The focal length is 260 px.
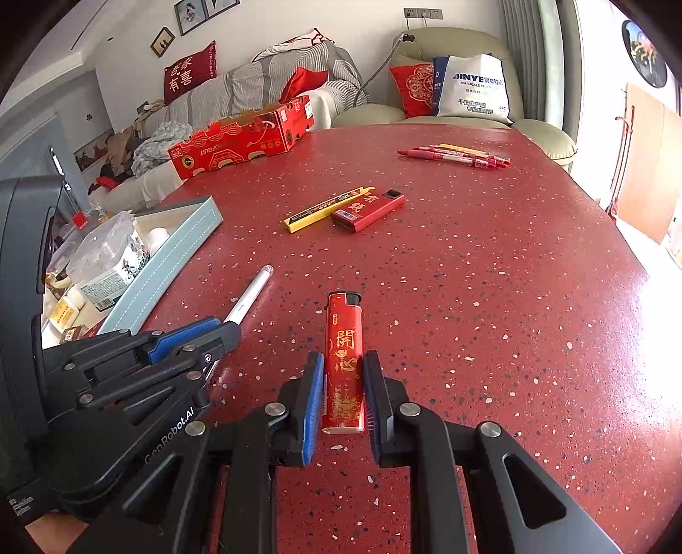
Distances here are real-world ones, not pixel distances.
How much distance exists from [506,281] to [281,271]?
0.556 ft

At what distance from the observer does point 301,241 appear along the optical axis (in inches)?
8.96

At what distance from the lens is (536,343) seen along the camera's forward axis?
0.125 m

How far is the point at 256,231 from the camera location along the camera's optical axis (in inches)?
10.06

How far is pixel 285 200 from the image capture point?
292mm

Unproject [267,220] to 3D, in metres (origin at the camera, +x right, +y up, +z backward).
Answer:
(-0.082, 0.077, -0.267)

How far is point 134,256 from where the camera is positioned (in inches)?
7.58

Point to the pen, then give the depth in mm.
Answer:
(254,294), 182 mm

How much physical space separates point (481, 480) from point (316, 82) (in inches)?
57.80

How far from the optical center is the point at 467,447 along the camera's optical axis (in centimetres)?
6.3

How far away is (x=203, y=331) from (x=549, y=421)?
200 mm

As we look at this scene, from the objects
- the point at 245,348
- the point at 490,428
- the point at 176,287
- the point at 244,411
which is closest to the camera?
the point at 490,428

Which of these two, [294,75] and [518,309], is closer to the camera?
[518,309]

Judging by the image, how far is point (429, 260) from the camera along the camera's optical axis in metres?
0.185

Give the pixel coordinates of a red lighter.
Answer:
[343,362]

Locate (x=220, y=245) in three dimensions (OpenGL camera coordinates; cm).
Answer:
(-12.9, 4.8, -25.0)

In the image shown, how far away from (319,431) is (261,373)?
5.1cm

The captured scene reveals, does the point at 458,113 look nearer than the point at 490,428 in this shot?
No

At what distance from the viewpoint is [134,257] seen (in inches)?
7.57
